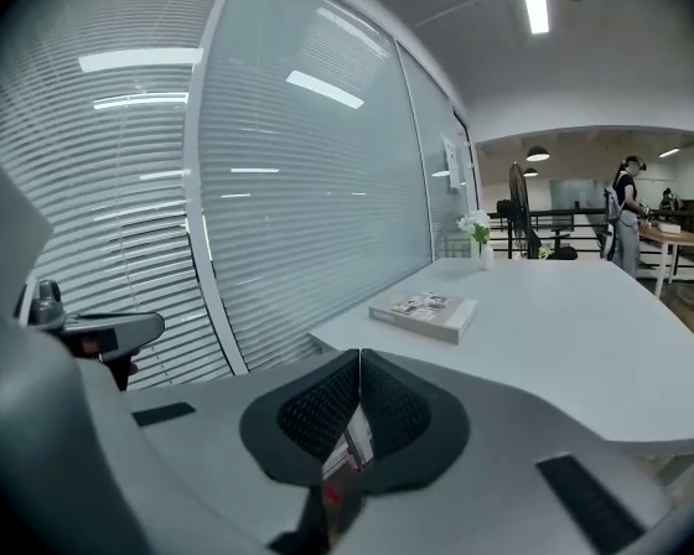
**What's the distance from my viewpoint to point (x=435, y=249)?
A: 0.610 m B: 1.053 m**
B: 1.053 m

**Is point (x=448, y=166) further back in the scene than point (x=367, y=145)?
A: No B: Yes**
B: Yes

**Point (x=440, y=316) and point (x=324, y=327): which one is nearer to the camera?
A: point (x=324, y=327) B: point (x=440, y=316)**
B: point (x=440, y=316)

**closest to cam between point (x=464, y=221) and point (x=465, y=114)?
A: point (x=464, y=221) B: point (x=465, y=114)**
A: point (x=464, y=221)

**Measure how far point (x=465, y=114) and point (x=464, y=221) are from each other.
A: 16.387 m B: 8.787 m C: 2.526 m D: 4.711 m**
C: 2.526 m

